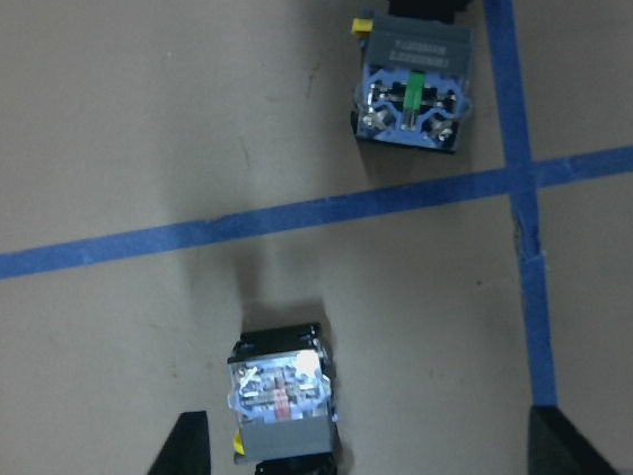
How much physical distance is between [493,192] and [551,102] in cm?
3.9

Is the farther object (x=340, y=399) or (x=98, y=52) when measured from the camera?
(x=340, y=399)

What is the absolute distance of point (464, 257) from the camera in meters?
0.203

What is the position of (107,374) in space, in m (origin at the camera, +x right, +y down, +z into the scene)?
(-0.086, 0.056, 0.216)

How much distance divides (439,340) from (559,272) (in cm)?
5.4

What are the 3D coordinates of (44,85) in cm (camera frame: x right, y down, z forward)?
(-10.1, -5.7, 19.5)

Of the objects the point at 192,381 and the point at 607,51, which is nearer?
the point at 607,51

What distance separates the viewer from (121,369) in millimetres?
216

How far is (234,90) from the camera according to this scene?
0.193 meters

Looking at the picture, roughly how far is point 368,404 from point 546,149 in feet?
0.403

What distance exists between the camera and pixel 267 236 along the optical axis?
20.4cm

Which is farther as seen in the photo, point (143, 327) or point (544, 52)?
point (143, 327)

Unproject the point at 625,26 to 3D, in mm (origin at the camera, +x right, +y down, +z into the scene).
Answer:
(111, -76, 186)

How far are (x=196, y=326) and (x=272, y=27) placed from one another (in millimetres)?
119

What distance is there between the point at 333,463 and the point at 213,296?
0.079 m

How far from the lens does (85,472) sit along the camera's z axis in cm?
22.5

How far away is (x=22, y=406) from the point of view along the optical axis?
8.65 inches

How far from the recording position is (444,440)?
0.716 feet

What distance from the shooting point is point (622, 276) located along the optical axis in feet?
0.666

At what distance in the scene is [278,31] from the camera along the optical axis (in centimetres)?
18.9

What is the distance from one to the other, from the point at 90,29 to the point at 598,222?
20.3 centimetres
